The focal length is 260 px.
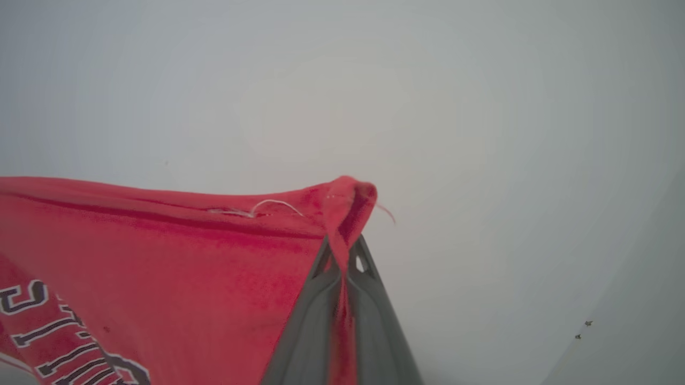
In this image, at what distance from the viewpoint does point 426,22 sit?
1.102ft

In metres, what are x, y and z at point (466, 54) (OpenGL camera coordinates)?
(0.156, 0.172, -0.332)

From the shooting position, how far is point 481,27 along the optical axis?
12.70 inches

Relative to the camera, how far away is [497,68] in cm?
32.9

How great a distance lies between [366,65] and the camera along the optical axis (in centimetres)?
36.4

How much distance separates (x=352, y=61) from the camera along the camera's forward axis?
36.6 centimetres

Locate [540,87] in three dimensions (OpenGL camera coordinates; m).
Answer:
(0.244, 0.127, -0.323)

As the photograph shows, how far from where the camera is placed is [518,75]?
0.326 metres

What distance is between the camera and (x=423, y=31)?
0.338 meters

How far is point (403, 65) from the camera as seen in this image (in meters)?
0.353

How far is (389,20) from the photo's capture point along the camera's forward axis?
1.134 feet
